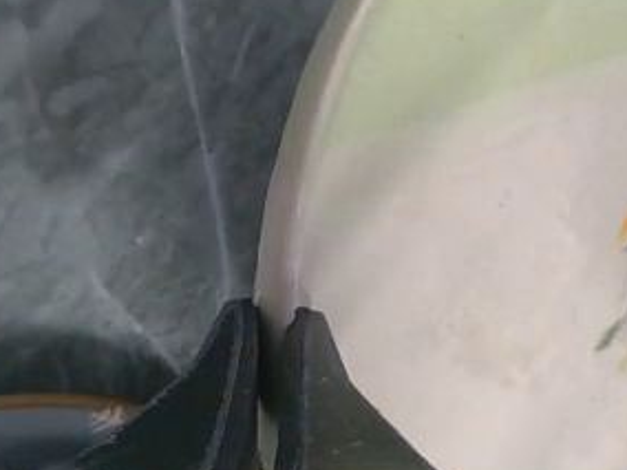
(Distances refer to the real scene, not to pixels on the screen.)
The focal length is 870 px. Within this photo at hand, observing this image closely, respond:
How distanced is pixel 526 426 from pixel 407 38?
0.122 metres

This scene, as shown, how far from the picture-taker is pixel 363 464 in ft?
0.269

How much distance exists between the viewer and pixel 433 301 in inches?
7.61

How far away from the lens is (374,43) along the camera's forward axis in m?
0.154

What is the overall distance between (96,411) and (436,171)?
0.341 ft

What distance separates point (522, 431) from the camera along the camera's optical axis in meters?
0.234

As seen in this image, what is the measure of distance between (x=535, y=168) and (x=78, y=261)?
0.391ft

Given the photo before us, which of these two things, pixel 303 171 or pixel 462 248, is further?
pixel 462 248

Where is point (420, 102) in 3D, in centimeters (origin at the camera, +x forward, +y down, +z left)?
(17.1, -2.6, -2.1)

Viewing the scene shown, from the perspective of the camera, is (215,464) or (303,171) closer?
(215,464)

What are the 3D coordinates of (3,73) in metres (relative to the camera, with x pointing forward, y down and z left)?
(0.206, -0.039, 0.074)

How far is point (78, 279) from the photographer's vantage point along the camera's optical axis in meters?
0.228

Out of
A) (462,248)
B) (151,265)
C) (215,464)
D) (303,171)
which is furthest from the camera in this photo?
(151,265)

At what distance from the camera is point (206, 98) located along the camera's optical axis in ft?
0.768

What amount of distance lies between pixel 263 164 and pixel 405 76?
0.091 metres

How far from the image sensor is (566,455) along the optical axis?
25.1 cm

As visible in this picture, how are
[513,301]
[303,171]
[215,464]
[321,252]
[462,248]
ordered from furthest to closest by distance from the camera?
[513,301] → [462,248] → [321,252] → [303,171] → [215,464]

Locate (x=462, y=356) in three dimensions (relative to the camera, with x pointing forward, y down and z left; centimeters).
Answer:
(20.7, 2.9, -3.6)

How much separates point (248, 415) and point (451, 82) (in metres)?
0.101

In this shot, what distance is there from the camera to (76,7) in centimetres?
21.0

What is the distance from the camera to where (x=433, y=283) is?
0.629 ft

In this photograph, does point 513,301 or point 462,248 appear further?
point 513,301
